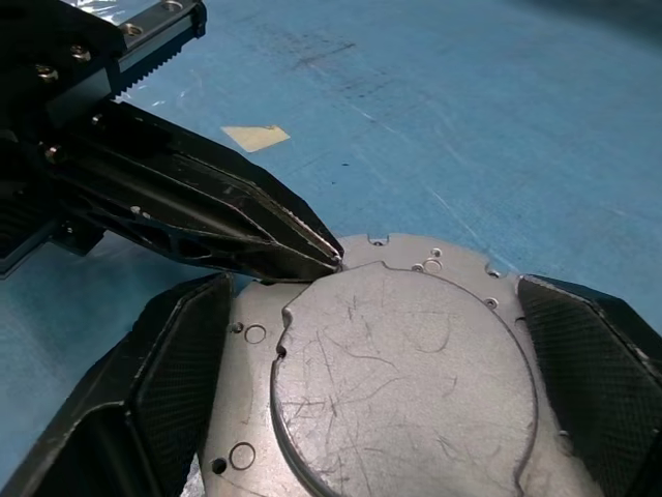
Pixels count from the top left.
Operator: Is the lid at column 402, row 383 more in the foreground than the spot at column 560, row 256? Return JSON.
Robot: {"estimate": true}
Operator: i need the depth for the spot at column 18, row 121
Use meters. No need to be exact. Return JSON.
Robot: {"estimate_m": 0.09}
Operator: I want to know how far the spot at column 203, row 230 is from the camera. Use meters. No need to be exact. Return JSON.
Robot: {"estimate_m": 0.10}
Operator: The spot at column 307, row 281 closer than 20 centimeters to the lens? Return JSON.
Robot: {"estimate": true}
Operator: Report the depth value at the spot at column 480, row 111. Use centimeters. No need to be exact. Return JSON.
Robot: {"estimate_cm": 23}
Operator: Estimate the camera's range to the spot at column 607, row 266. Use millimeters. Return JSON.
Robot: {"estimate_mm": 162}
